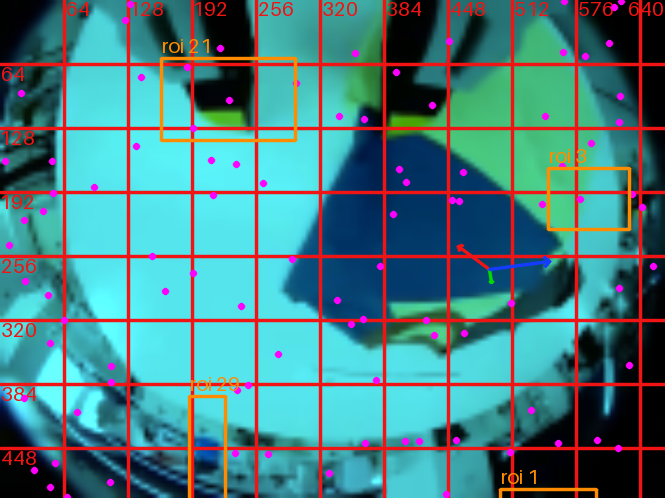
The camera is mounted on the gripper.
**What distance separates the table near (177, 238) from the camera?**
15.9 cm.

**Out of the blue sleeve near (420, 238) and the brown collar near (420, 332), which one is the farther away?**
The brown collar.

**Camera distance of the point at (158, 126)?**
11.7 cm.

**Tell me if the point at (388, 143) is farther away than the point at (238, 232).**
No.

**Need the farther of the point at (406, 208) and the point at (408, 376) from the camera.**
The point at (408, 376).

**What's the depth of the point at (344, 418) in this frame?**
36.7 cm.

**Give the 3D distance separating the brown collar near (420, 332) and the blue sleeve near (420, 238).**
12.5 cm.

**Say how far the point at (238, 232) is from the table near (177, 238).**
6.1 cm.

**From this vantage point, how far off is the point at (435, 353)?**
23.8 cm.

